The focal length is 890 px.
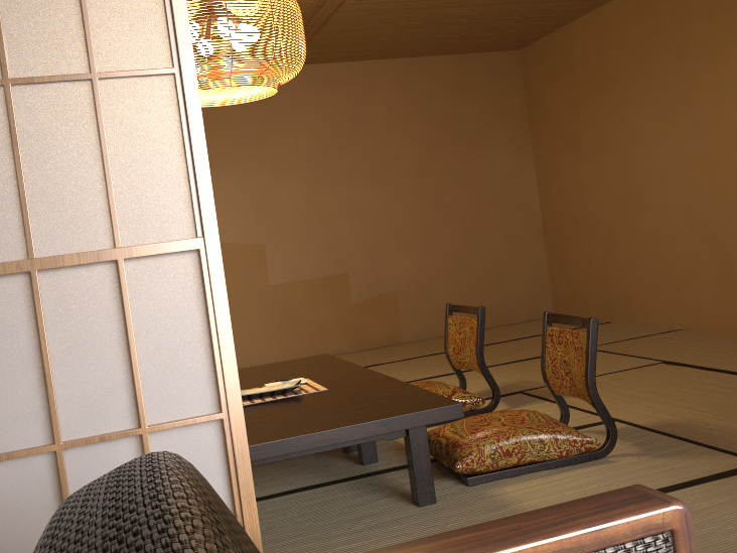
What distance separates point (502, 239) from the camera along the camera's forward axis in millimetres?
8134

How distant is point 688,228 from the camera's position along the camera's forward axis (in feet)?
20.3

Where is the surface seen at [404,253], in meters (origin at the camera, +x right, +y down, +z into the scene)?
(0.32, -0.21, 7.87)

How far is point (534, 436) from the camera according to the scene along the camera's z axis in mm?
3385

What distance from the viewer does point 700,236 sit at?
239 inches

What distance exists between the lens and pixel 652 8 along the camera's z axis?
6186mm

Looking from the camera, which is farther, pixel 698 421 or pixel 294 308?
pixel 294 308

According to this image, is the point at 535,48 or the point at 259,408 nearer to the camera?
the point at 259,408

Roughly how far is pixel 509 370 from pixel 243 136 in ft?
10.4

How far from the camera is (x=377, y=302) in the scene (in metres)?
7.81

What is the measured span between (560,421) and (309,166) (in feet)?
14.0

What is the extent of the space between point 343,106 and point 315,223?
105 centimetres

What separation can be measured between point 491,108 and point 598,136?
1296mm

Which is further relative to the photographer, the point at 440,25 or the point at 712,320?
the point at 440,25

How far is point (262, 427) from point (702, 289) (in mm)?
4025

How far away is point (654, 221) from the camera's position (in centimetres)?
654

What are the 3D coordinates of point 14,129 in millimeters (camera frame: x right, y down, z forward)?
(-565, -235, 1443)

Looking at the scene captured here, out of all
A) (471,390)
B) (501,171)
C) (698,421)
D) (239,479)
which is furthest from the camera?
(501,171)

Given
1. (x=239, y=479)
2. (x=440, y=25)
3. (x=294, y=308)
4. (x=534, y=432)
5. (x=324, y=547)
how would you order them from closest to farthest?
(x=239, y=479) < (x=324, y=547) < (x=534, y=432) < (x=440, y=25) < (x=294, y=308)

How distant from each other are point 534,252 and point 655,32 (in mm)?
2575

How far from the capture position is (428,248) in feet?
26.0

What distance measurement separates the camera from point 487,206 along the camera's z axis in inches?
319

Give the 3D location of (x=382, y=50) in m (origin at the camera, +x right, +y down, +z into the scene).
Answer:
(0.11, -1.89, 7.44)
